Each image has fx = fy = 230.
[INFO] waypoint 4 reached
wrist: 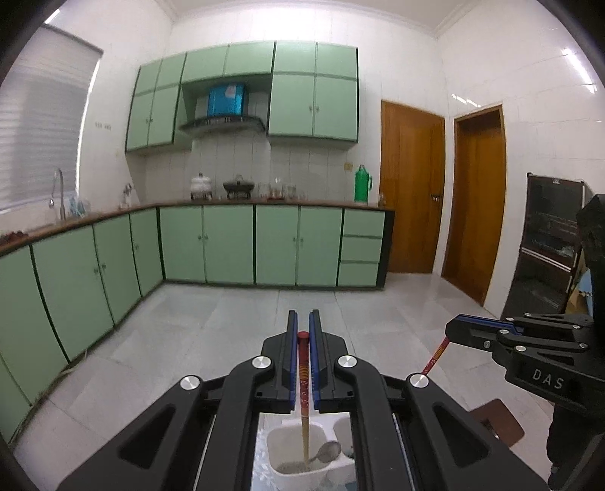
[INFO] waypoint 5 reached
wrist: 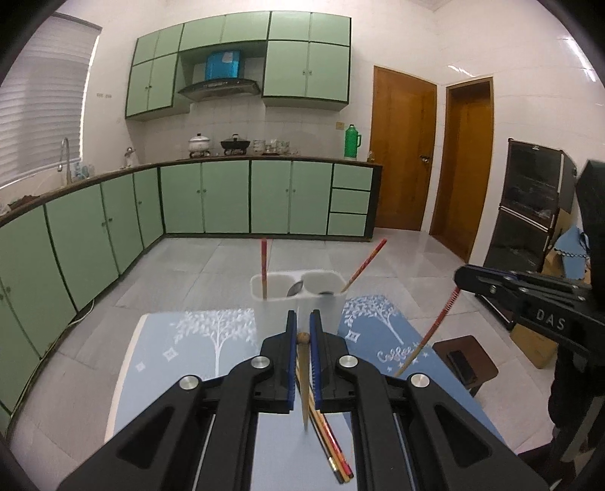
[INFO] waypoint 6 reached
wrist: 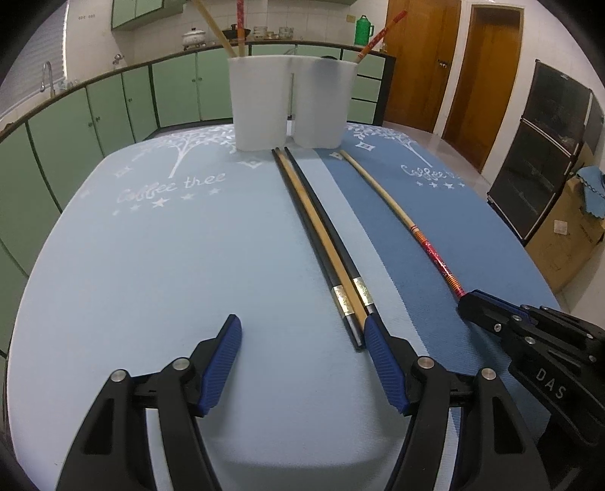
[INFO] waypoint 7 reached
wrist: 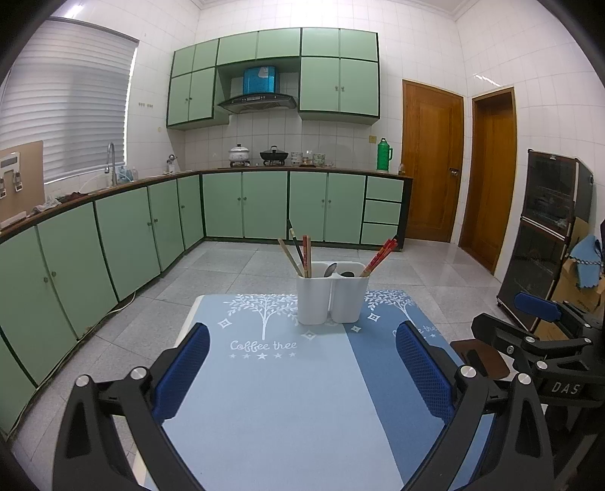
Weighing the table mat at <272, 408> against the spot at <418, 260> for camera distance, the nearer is the table mat at <272, 408>.
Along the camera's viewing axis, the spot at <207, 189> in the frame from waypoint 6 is 20.3 centimeters out.
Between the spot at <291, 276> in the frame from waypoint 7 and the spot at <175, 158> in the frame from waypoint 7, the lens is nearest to the spot at <291, 276> in the frame from waypoint 7.
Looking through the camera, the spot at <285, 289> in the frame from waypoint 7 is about 159.4 centimeters away.
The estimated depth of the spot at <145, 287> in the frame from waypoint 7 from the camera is 146.8 centimeters.
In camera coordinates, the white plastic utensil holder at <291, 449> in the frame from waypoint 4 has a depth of 20.6 centimeters.
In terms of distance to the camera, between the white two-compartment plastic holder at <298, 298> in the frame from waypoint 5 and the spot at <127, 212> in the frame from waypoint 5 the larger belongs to the spot at <127, 212> in the frame from waypoint 5.
